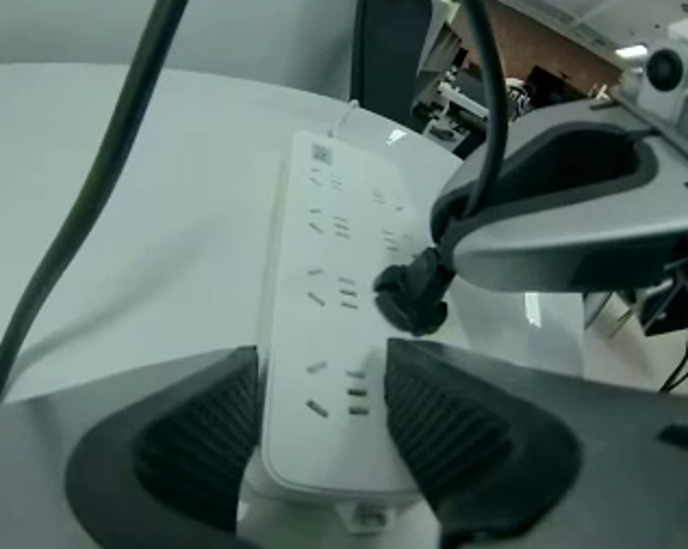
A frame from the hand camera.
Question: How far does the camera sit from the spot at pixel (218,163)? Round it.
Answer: around 0.22 meters

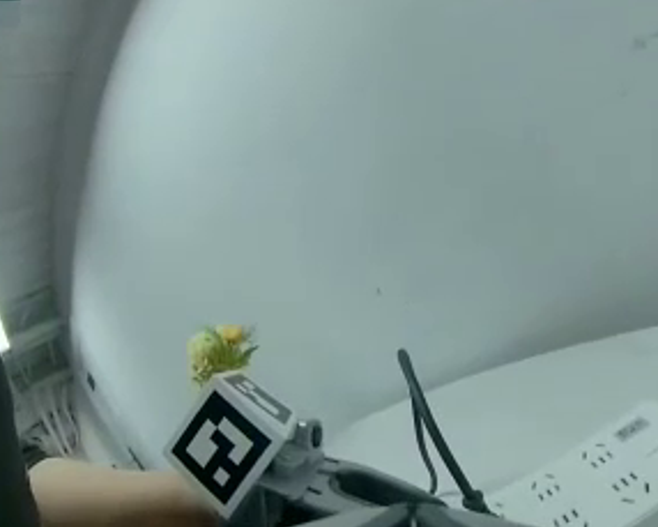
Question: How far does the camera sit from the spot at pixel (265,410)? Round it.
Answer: around 0.21 meters

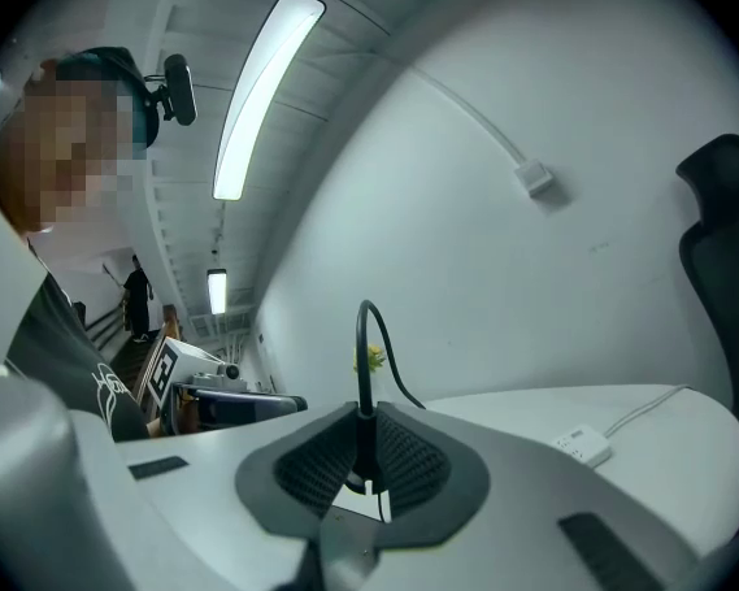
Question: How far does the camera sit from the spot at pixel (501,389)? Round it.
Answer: around 0.59 meters

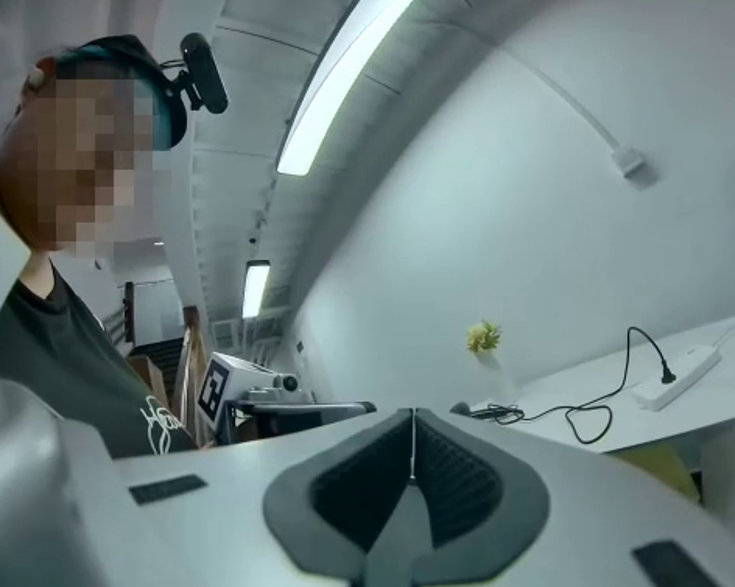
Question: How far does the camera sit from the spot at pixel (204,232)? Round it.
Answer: around 1.92 meters

